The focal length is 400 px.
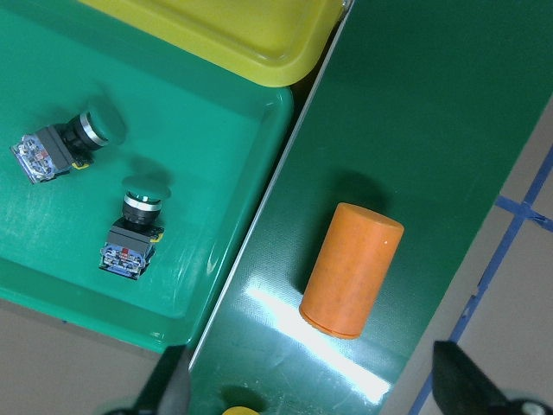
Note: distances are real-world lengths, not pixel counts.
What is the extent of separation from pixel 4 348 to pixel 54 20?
0.29 m

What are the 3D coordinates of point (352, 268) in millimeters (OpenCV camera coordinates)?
(48, 39, 256)

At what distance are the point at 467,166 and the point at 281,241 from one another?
0.14 metres

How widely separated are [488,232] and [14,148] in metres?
0.40

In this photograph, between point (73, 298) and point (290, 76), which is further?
point (73, 298)

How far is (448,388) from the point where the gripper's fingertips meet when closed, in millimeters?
53

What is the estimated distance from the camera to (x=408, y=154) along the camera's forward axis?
27.4 cm

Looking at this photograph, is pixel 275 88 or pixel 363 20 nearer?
pixel 363 20

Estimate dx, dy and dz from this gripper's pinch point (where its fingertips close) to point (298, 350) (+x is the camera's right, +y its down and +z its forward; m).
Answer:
(0.003, 0.049, 0.140)

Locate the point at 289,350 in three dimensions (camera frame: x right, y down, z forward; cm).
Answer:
(0.8, 10.6, 29.9)

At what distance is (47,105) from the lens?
32.5 cm

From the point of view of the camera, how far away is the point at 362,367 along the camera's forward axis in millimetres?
304

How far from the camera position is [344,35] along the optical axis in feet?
0.84

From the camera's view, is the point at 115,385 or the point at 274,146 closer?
the point at 274,146

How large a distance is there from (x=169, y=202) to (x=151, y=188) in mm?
31

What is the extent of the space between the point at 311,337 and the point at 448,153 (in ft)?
0.54

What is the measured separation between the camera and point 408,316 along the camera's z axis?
298mm

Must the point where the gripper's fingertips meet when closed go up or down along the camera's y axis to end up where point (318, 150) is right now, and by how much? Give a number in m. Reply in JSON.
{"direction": "up", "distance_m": 0.097}

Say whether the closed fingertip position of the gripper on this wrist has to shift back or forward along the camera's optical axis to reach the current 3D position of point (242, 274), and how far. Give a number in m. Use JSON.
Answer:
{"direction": "forward", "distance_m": 0.127}

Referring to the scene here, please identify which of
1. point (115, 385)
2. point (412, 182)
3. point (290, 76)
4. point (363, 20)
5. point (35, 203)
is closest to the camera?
point (363, 20)

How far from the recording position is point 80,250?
349 mm

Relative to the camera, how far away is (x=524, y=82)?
267 mm

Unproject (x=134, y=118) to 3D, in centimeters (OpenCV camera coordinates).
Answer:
(-11.8, -7.4, 33.0)

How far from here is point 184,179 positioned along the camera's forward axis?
34.1 cm

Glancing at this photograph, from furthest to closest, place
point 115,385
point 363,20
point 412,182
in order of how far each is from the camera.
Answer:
point 115,385
point 412,182
point 363,20

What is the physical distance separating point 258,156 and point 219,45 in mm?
87

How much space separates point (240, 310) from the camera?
0.29 meters
